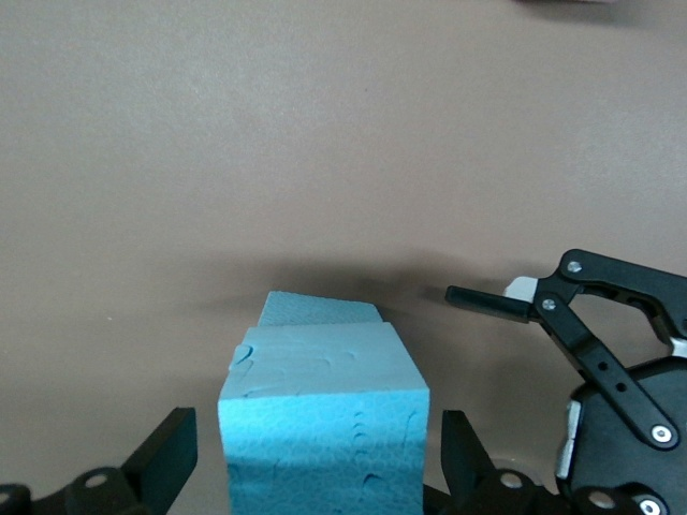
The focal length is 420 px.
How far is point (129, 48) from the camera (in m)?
0.200
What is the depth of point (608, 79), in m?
0.229
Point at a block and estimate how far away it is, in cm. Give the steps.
Location: (323, 408)
Endpoints: (219, 418), (426, 418)
Size in pixels = 426 - 219 = 207 px
Real size ≈ 5.4 cm
Depth = focal length * real size / size in pixels = 420 * 5.4 / 207 = 11.0 cm
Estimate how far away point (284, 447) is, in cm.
10.8
